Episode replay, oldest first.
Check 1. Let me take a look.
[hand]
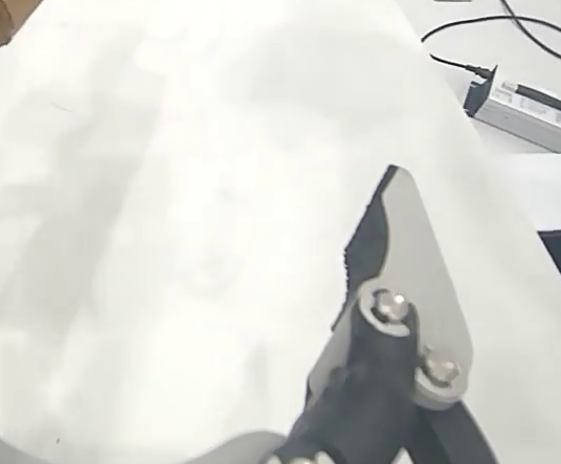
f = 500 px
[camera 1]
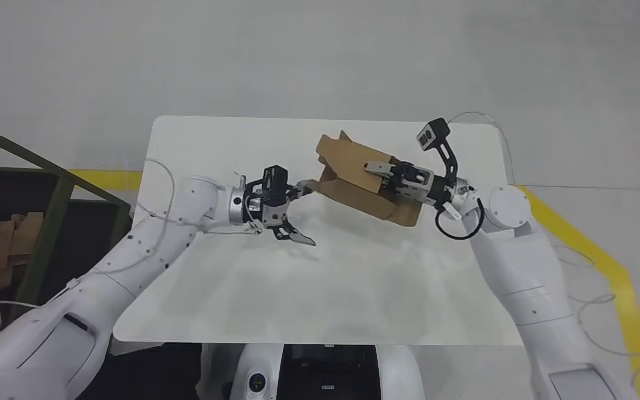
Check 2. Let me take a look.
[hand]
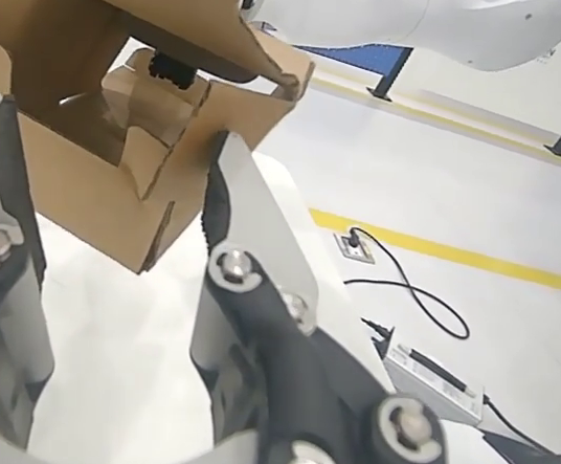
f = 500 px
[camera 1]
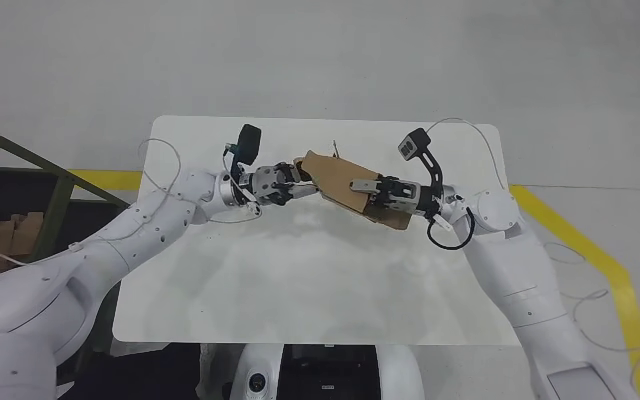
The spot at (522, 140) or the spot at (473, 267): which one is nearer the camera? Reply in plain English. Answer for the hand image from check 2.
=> Between the spot at (473, 267) and the spot at (522, 140), the nearer to the camera turns out to be the spot at (473, 267).
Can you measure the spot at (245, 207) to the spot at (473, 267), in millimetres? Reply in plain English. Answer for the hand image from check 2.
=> The spot at (245, 207) and the spot at (473, 267) sit about 2213 mm from each other.
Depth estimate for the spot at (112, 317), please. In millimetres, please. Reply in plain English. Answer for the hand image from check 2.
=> The depth of the spot at (112, 317) is 381 mm.
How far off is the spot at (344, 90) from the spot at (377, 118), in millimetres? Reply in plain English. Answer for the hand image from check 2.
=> The 3D distance between the spot at (377, 118) and the spot at (344, 90) comes to 353 mm.
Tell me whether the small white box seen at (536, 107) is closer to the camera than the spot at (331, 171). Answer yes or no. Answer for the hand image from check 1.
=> no
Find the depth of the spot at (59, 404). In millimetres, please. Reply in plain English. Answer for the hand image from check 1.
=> The distance between the lens and the spot at (59, 404) is 232 mm.
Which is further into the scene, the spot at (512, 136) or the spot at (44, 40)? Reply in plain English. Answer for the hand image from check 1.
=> Checking the spot at (512, 136) against the spot at (44, 40), the farther from the camera turns out to be the spot at (512, 136).
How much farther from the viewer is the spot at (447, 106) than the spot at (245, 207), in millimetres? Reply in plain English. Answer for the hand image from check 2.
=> From the camera, the spot at (447, 106) is more distant than the spot at (245, 207) by 3797 mm.
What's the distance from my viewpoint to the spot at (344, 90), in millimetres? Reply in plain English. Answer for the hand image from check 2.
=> The range from the camera to the spot at (344, 90) is 3411 mm.
